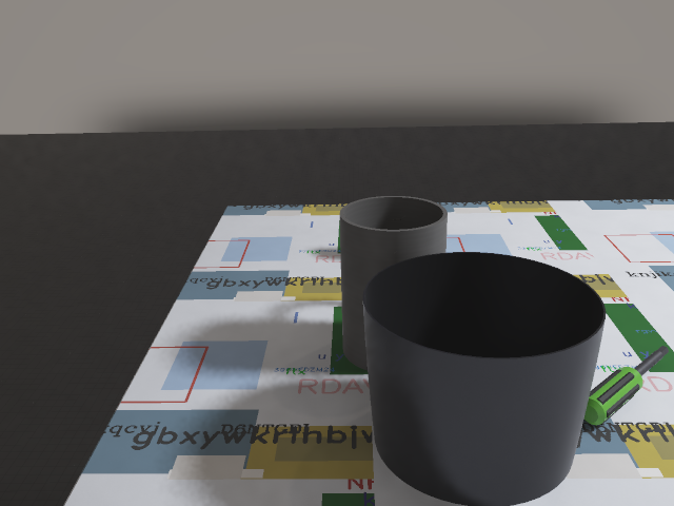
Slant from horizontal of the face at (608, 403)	51°
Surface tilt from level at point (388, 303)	87°
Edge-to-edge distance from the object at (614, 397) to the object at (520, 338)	1.0 centimeters
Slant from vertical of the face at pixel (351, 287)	0°
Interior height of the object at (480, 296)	8.9 centimeters
